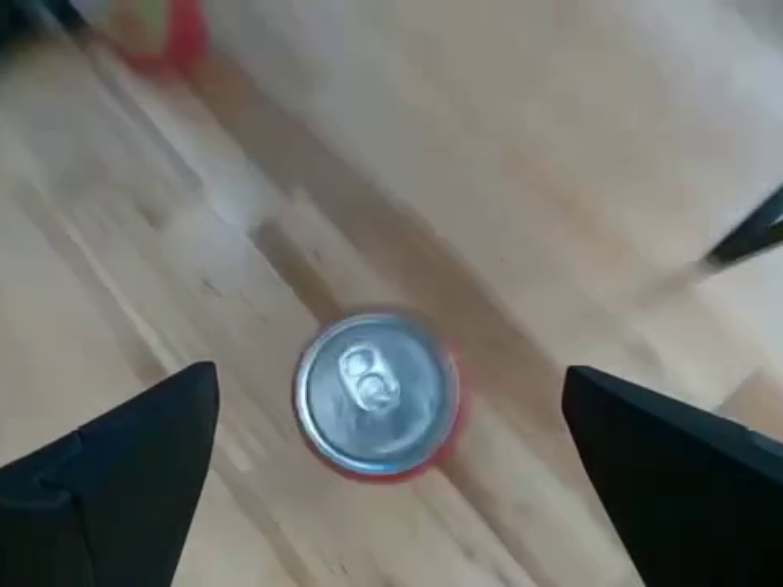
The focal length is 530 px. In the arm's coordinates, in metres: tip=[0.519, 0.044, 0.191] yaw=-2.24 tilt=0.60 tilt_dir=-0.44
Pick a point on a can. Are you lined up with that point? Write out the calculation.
Can: at (374, 377)
Where the gripper would land if lowered straight down: (419, 395)
Gap right in the picture ≈ -0.016 m
Gap up in the picture ≈ 0.006 m
Picture right, in the arm's axes = (cos(yaw), sin(yaw)) = (cos(-2.24), sin(-2.24)) = (-0.620, -0.784)
Picture up, in the arm's axes = (-sin(yaw), cos(yaw)) = (0.784, -0.620)
Move = gap right * picture right + gap up * picture up = -0.016 * (-0.620, -0.784) + 0.006 * (0.784, -0.620) = (0.015, 0.009) m
Goal = tip + move = (0.519, 0.044) + (0.015, 0.009) = (0.534, 0.053) m
Distance to move = sqrt(0.015^2 + 0.009^2) = 0.017 m
Lined up (within 0.02 m)? 0.017 < 0.02, so yes
